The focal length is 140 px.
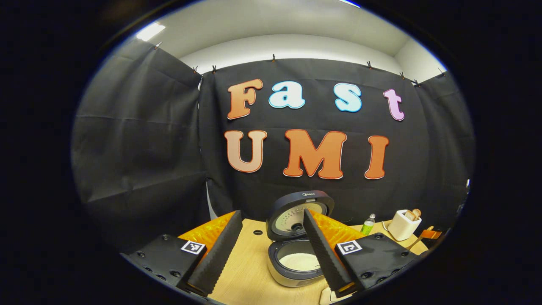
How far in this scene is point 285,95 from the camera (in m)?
0.831

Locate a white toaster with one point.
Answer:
[403,224]

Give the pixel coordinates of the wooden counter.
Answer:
(247, 271)

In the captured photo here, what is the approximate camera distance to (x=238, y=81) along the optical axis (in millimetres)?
897

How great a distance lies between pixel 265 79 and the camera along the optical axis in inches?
33.62

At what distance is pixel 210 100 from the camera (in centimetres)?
97.6

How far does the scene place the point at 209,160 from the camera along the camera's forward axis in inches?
40.05

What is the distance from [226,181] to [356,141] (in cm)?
102.1

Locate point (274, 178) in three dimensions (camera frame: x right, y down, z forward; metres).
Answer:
(0.020, 0.171, 0.878)

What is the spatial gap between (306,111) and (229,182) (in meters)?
0.840

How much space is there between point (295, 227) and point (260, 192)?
20.84 inches

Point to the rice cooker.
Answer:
(296, 250)

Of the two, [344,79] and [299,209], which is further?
[344,79]

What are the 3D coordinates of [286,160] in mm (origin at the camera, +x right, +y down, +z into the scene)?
(97, 39, 848)

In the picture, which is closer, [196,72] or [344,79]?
[344,79]

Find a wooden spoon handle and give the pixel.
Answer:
[416, 241]

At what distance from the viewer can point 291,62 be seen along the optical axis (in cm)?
80.5

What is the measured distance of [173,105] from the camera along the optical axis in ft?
2.315

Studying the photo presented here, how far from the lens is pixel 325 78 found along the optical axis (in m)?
0.751

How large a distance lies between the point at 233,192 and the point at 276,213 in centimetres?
77.1

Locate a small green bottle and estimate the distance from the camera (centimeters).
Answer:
[368, 225], 48.5 centimeters

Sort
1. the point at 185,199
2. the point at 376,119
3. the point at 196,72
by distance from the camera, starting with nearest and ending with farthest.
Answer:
the point at 376,119 → the point at 185,199 → the point at 196,72
